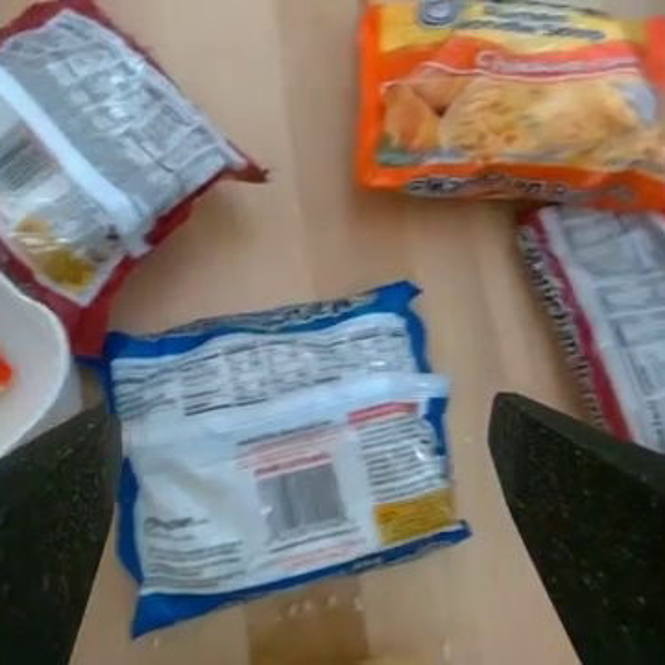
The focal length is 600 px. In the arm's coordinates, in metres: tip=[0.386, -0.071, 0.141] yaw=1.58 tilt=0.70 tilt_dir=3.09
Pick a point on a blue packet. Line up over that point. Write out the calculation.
Blue packet: pixel (285, 470)
Going straight down, the gripper lands at: (259, 487)
Offset right in the picture ≈ 0.009 m
Offset up in the picture ≈ 0.007 m
Picture right, in the arm's axes = (cos(yaw), sin(yaw)) = (cos(1.58), sin(1.58)) = (-0.009, 1.000)
Picture up, in the arm's axes = (-sin(yaw), cos(yaw)) = (-1.000, -0.009)
Move = offset right * picture right + offset up * picture up = 0.009 * (-0.009, 1.000) + 0.007 * (-1.000, -0.009) = (-0.007, 0.009) m
New position = tip + move = (0.386, -0.071) + (-0.007, 0.009) = (0.379, -0.062) m
Distance to move = sqrt((-0.007)^2 + 0.009^2) = 0.011 m
Already lined up (within 0.02 m)? 0.011 < 0.02, so yes
